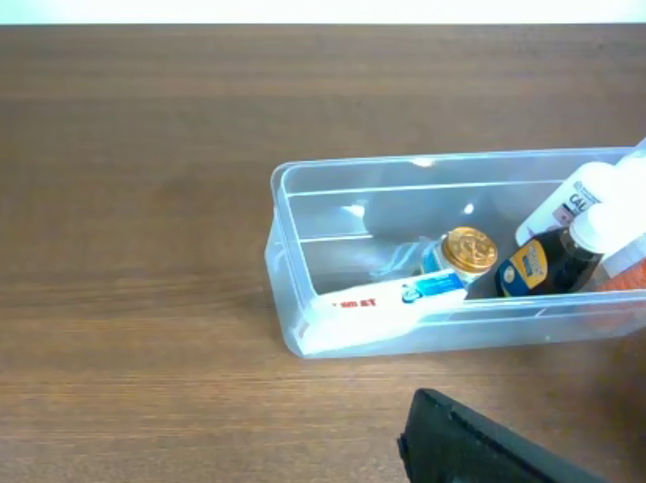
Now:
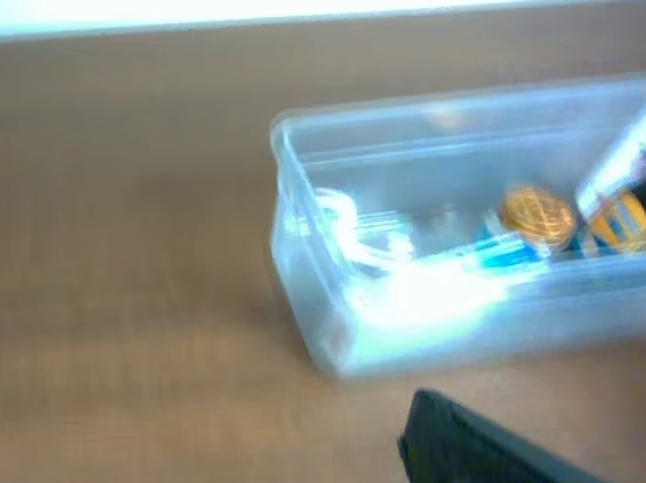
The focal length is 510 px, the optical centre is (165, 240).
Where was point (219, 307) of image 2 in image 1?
[220, 295]
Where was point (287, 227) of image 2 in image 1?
[276, 241]
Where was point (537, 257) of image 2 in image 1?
[462, 283]
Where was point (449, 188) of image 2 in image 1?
[415, 214]
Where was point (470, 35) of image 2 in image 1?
[474, 55]
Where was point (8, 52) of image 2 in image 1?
[56, 39]
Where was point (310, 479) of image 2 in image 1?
[272, 428]
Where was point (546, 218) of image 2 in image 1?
[476, 253]
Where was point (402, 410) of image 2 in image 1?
[347, 386]
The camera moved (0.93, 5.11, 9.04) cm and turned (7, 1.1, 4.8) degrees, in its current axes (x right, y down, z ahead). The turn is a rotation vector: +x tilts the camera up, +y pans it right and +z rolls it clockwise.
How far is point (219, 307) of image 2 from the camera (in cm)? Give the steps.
Match in image 1: (220, 295)
Lens distortion: small
With the camera's turn undone = (220, 295) rotated by (-7, -1.1, -4.8) degrees = (218, 354)
Disparity in y = 354 - 307 = 47 px
Pixels from centre = 354 - 240 = 114 px
Depth = (focal length * move down - pixels from centre * move ahead) / disparity = (510 * 5.11 - 114 * 9.04) / 47 = (2606.1 - 1030.56) / 47 = 1575.54 / 47 = 33.5 cm
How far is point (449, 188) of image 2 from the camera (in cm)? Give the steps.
Match in image 1: (415, 214)
Lens distortion: small
With the camera's turn undone = (415, 214) rotated by (-7, -1.1, -4.8) degrees = (402, 256)
Disparity in y = 256 - 188 = 68 px
Pixels from centre = 256 - 240 = 16 px
Depth = (focal length * move down - pixels from centre * move ahead) / disparity = (510 * 5.11 - 16 * 9.04) / 68 = (2606.1 - 144.64) / 68 = 2461.46 / 68 = 36.2 cm
